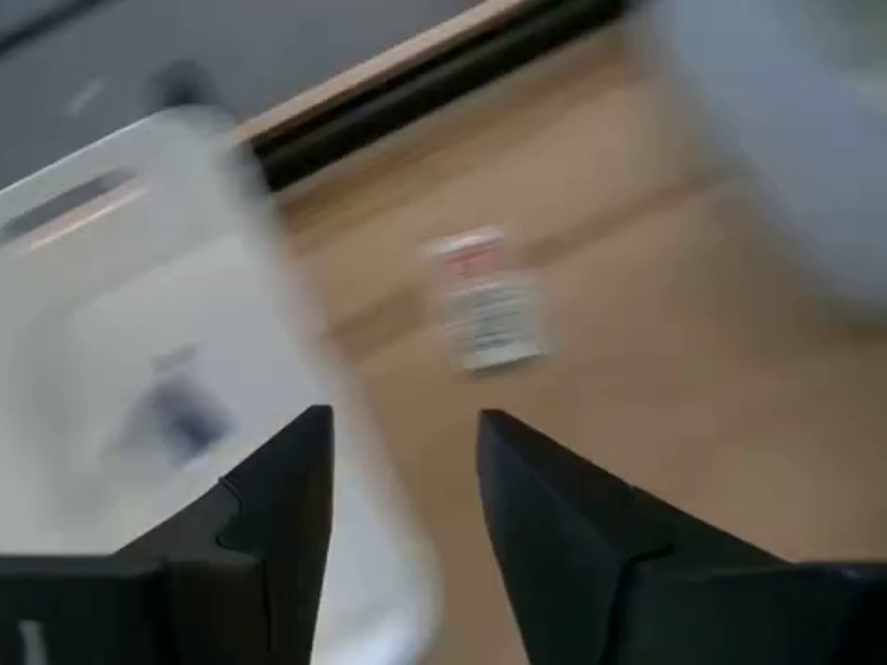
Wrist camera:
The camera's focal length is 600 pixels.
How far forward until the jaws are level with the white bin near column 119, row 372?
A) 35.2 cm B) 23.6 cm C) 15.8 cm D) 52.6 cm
C
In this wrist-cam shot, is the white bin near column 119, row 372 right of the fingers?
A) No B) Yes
A
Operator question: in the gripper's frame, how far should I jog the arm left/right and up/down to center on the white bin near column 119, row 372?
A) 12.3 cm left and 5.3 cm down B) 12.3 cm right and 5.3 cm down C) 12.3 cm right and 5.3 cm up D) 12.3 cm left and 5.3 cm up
A
